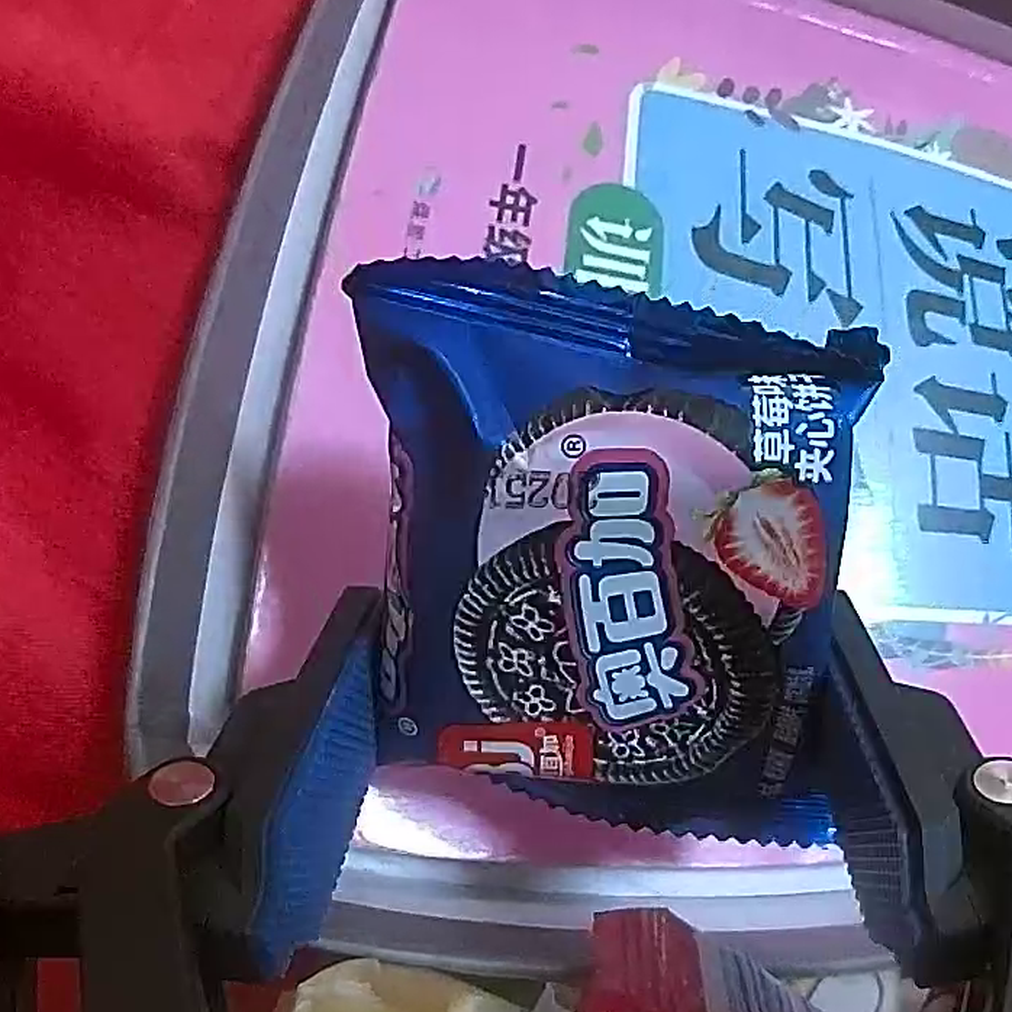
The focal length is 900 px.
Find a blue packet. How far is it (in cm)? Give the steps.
Position in the image: (618, 480)
Endpoints: (391, 522), (837, 578)
Span in the image = sqrt((837 - 391)^2 + (578 - 522)^2) = 450 px
True span: about 5.0 cm
Distance = focal length * true span / span in the image = 900 * 5.0 / 450 = 10.0 cm
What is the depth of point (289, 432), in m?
0.147
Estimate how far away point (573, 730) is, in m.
0.098
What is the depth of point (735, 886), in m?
0.136
